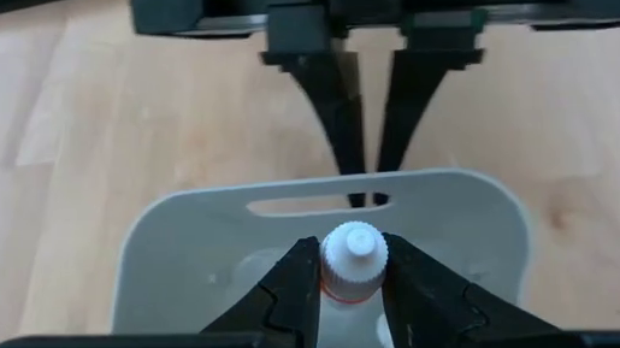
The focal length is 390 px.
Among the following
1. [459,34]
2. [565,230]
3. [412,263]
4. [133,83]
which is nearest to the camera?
[412,263]

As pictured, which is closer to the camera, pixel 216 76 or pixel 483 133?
pixel 483 133

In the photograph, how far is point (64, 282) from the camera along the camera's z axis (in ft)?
0.75

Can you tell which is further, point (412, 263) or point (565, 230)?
point (565, 230)

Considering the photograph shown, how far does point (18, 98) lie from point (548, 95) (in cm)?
35.8

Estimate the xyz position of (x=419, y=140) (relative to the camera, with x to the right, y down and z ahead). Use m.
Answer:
(0.059, -0.018, 0.209)

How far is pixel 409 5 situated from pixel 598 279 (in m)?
0.14

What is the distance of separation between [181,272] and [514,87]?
0.622 feet

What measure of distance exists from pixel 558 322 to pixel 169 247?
0.17 metres

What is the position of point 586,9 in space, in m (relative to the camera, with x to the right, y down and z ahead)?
(0.075, -0.045, 0.105)

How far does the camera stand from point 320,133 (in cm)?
22.4

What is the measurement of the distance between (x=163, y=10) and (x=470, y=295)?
0.443 ft

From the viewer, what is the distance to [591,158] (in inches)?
7.30

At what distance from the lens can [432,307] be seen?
0.07m

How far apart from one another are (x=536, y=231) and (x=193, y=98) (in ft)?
0.69

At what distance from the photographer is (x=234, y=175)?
0.23 metres

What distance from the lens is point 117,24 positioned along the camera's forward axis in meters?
0.30

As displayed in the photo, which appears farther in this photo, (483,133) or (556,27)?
(483,133)

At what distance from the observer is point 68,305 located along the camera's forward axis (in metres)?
0.22

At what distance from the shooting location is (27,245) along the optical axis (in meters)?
0.24

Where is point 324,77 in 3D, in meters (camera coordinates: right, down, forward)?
(0.005, -0.034, 0.139)

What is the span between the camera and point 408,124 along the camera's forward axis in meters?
0.14

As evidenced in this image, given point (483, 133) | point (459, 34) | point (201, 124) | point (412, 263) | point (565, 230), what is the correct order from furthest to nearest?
point (201, 124) > point (483, 133) > point (565, 230) > point (459, 34) > point (412, 263)
